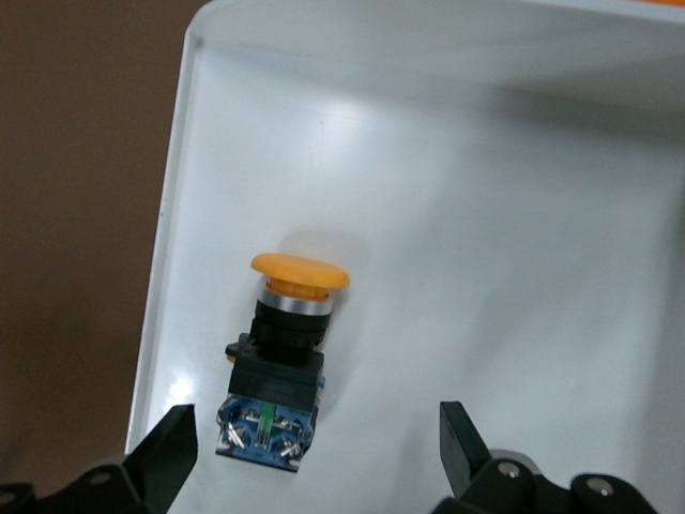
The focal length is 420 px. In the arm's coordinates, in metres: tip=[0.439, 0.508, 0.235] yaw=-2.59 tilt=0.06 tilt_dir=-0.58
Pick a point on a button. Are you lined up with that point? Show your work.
Button: at (280, 353)
Where the gripper would land: (318, 403)
Error right in the image ≈ -0.016 m
Error up in the image ≈ 0.020 m
Image right, in the arm's axes = (cos(yaw), sin(yaw)) = (cos(-2.59), sin(-2.59)) = (-0.852, -0.524)
Image up, in the arm's axes = (-sin(yaw), cos(yaw)) = (0.524, -0.852)
Move = error right × image right + error up × image up = -0.016 × (-0.852, -0.524) + 0.020 × (0.524, -0.852) = (0.024, -0.009) m
Goal = tip + move = (0.439, 0.508) + (0.024, -0.009) = (0.463, 0.499) m
Distance to move = √(0.024² + (-0.009)²) = 0.026 m
Lined up (within 0.02 m)? 0.026 ≥ 0.02, so no
